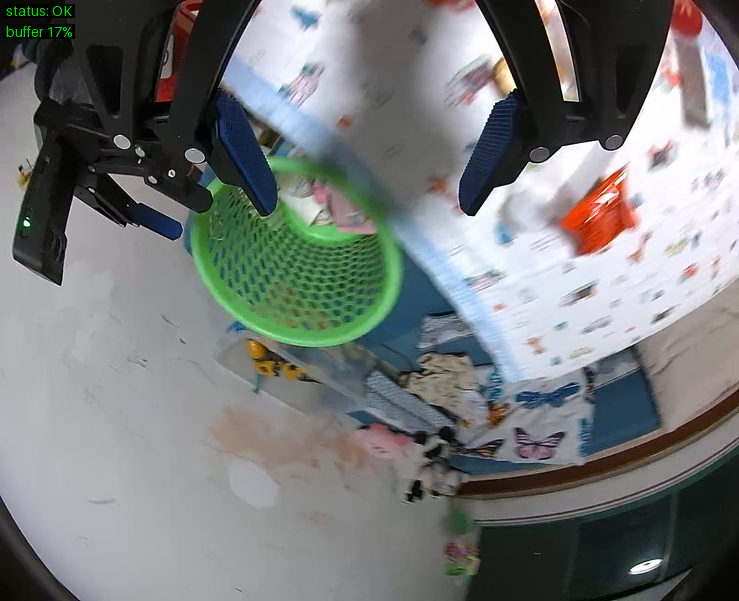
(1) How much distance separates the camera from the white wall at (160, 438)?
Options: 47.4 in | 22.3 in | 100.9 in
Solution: 22.3 in
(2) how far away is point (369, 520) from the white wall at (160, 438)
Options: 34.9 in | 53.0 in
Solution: 34.9 in
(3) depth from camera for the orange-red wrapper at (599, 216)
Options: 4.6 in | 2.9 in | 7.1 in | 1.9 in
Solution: 7.1 in
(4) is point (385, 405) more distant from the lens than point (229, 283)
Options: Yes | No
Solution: Yes
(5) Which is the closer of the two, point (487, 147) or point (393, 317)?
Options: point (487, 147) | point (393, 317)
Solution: point (487, 147)
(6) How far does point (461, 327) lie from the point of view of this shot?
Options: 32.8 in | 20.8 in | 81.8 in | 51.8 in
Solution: 32.8 in
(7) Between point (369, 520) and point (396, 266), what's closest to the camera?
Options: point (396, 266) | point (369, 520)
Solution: point (396, 266)
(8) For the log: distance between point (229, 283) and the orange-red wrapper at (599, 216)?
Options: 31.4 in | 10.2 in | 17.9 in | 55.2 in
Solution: 17.9 in
